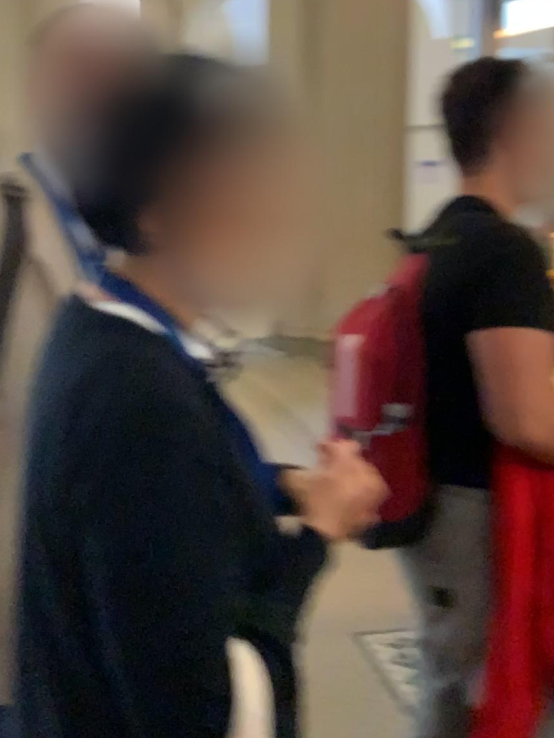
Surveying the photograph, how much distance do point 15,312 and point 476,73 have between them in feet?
3.02

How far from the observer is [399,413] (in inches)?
67.3

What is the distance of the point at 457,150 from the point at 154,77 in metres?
1.05

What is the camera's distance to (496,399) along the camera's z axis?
64.3 inches

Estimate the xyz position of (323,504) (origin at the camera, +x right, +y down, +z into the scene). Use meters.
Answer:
(0.05, 0.14, 1.09)

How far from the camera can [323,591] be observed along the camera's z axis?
11.9 feet

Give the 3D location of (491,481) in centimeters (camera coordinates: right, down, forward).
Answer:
(35, 18, 174)

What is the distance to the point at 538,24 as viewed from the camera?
390 centimetres

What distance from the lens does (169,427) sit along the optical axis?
862 mm

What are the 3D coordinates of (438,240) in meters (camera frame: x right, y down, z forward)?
(0.27, -0.22, 1.77)

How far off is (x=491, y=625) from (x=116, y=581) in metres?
1.00

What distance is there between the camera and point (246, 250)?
94 centimetres

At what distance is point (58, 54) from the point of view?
59.4 inches

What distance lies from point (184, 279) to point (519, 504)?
905mm

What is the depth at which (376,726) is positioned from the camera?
286 cm

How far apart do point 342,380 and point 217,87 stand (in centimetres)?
104

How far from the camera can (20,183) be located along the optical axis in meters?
1.53

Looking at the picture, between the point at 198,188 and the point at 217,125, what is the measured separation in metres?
0.06

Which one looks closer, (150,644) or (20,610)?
(150,644)
